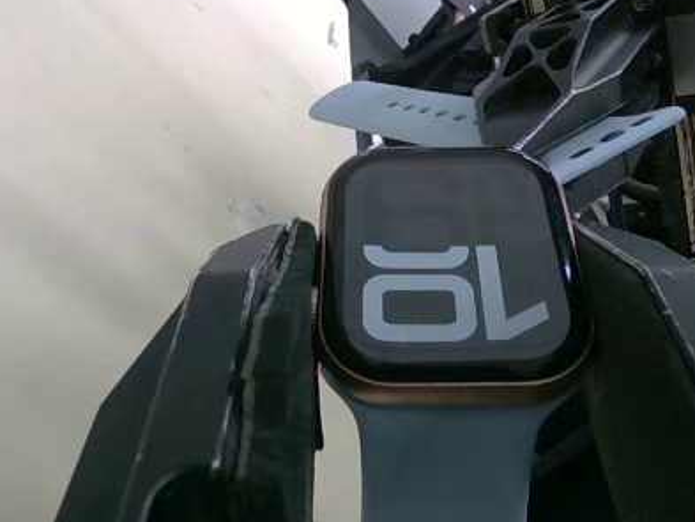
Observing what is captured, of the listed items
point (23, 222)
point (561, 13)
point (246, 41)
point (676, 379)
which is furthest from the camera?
point (246, 41)

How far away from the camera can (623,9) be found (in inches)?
5.63

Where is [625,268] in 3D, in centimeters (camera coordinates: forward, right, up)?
(8.0, 3.2, -0.1)

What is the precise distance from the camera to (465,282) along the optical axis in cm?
8.9

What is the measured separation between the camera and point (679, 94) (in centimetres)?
15.6

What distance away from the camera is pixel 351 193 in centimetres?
10.0

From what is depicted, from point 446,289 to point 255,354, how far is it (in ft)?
0.094

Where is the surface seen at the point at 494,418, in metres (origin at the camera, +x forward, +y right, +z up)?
(0.086, 0.018, -0.019)

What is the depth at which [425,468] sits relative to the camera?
91 millimetres

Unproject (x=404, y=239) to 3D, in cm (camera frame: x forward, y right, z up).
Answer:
(9.4, 0.8, 0.3)

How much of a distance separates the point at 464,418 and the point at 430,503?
15 millimetres

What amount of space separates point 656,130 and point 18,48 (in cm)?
21.6

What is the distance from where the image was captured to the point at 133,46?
0.314 m

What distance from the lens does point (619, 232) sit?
0.094 meters

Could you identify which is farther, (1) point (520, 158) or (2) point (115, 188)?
(2) point (115, 188)

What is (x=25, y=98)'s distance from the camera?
0.234 m

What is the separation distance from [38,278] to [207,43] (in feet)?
0.731

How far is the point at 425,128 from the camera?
13.7cm

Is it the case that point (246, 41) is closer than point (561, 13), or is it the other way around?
point (561, 13)

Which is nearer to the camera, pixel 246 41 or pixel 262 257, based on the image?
pixel 262 257

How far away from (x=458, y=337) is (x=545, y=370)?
0.011 m

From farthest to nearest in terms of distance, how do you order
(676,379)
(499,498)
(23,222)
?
(23,222)
(499,498)
(676,379)
